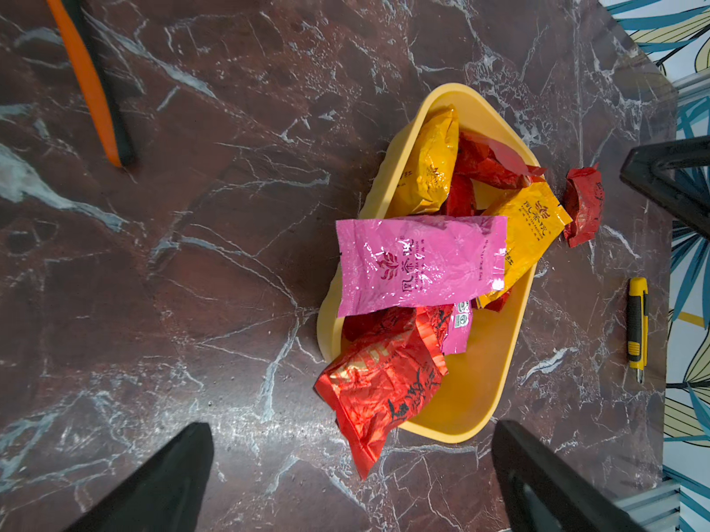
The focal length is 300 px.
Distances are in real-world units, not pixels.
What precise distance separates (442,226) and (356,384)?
0.102 m

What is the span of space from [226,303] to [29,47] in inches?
6.96

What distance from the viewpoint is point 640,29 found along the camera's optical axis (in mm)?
540

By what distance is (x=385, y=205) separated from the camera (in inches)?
7.83

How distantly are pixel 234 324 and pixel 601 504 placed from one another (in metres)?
0.207

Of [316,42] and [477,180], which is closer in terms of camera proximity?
[316,42]

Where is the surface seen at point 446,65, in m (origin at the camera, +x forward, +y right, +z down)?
(0.317, 0.096, -0.199)

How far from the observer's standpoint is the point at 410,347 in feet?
0.623

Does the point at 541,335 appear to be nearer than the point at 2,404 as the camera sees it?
No

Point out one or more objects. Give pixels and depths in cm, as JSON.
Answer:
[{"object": "pink sachet", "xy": [419, 265], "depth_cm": 17.8}, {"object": "utility knife", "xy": [638, 322], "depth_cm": 47.6}, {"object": "big red sachet", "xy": [383, 387], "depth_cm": 16.5}]

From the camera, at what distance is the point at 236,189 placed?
21.8 centimetres

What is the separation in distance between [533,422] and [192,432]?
0.416 m

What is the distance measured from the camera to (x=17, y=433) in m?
0.163

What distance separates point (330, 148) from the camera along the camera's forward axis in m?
0.254

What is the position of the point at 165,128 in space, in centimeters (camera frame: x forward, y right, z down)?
(19.8, -12.7, -8.6)

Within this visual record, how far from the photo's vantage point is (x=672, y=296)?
61.4cm

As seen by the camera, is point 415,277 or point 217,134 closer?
point 415,277

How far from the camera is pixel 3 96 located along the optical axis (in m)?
0.162
